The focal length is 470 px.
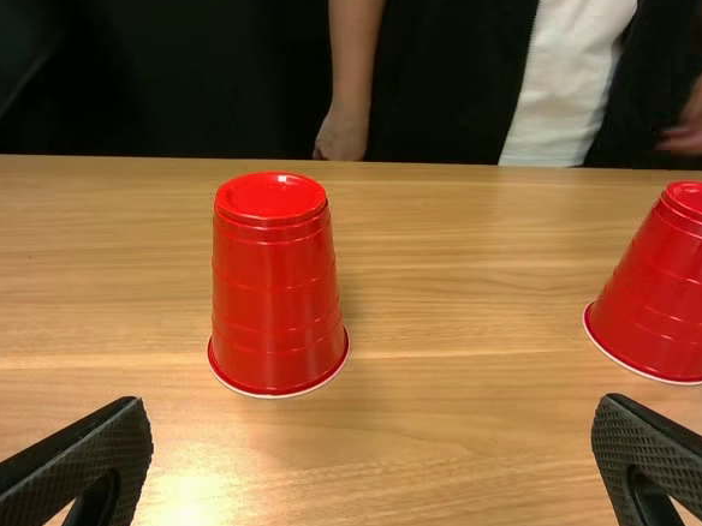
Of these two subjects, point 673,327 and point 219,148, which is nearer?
point 673,327

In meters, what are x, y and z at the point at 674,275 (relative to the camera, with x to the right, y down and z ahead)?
(0.204, 0.008, 0.287)

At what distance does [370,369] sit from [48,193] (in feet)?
1.341

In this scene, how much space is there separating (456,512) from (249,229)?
0.577ft

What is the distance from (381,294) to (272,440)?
153 millimetres

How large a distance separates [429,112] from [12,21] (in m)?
0.518

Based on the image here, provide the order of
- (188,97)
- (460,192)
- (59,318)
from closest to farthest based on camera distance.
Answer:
1. (59,318)
2. (460,192)
3. (188,97)

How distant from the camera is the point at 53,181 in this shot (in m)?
0.525

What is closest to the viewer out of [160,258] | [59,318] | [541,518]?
[541,518]

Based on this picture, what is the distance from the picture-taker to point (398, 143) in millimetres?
653

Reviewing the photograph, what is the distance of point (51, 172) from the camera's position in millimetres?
546

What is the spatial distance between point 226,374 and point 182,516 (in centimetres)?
8.8

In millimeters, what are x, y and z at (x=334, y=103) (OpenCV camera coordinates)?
(-22, -214, 633)

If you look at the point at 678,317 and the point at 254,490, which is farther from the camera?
the point at 678,317

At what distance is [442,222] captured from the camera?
485 millimetres

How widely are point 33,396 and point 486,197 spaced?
459 mm

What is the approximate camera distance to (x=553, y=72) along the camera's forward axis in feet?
1.945

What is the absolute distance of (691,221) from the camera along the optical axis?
10.83 inches

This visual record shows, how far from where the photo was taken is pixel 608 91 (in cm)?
61.7

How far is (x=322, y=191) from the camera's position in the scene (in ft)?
0.886

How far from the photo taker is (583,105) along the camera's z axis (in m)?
0.618

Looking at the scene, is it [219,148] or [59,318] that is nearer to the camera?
[59,318]

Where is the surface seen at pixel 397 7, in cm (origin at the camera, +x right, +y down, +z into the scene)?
(5.8, -31.7, 57.8)
